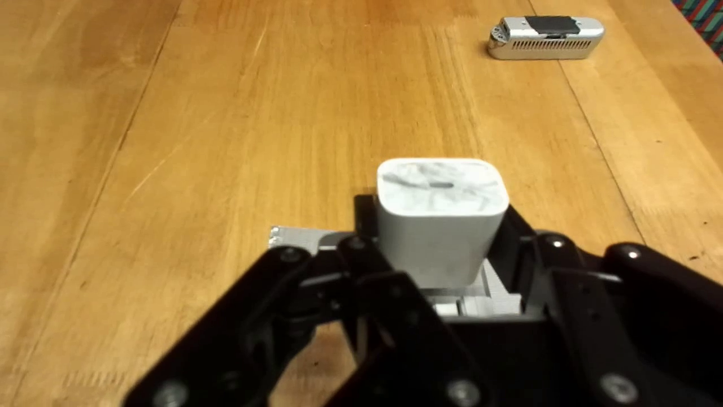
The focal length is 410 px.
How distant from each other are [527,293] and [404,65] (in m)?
0.229

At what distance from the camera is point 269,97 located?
0.286 meters

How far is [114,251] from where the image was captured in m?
0.212

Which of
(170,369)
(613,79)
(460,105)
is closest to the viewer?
(170,369)

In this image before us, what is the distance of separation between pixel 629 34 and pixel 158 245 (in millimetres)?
411

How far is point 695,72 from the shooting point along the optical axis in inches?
13.35

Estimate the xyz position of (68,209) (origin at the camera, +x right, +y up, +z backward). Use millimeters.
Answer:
(-159, -2, -224)

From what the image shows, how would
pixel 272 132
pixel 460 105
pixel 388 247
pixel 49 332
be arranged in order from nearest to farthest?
1. pixel 388 247
2. pixel 49 332
3. pixel 272 132
4. pixel 460 105

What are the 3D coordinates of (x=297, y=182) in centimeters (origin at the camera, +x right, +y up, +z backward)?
(-3.9, 1.4, -24.5)

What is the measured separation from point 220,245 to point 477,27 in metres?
0.281

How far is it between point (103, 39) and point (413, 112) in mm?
237

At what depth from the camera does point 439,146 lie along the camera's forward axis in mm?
272

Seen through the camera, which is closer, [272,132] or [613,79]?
[272,132]

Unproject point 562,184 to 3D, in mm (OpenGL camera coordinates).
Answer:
(125, 13, -260)

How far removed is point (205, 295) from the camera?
0.662 ft

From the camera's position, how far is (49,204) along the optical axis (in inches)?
8.88

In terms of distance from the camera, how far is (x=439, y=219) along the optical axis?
0.456 feet

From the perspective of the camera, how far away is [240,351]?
0.082 m

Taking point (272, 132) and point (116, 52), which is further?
point (116, 52)

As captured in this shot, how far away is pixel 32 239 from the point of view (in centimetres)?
21.3

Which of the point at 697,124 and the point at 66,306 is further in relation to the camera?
the point at 697,124

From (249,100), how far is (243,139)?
0.120ft

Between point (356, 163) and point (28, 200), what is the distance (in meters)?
0.182
